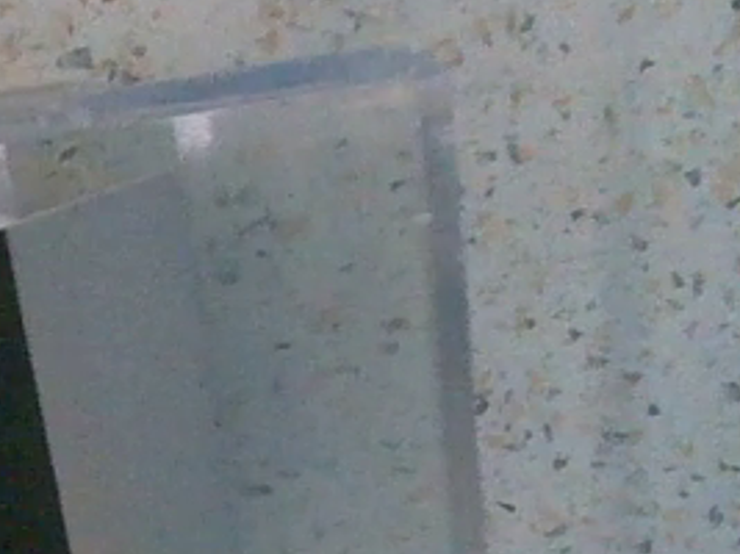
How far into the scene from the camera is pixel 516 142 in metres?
0.16

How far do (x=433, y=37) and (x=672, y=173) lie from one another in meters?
0.04

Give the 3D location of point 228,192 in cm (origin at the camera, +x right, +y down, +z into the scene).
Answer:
(-1.9, -1.1, 14.4)

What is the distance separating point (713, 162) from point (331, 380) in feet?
0.20

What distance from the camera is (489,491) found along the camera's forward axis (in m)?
0.16

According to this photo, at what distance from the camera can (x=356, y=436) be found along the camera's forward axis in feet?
0.51

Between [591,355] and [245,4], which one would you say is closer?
[245,4]

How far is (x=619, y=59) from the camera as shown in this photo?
0.519 ft

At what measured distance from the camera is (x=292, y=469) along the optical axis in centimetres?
15.2

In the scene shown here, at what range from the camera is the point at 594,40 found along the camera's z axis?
157 millimetres

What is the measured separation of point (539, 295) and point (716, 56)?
4.0cm

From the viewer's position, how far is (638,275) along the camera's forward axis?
164 millimetres

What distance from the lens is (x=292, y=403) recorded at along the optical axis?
0.15 metres

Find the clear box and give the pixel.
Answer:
(358,278)

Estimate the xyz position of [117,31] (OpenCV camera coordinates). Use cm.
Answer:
(-3.2, -3.0, 13.7)

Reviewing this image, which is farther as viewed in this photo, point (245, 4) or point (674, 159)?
point (674, 159)

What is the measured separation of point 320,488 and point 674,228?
62 mm
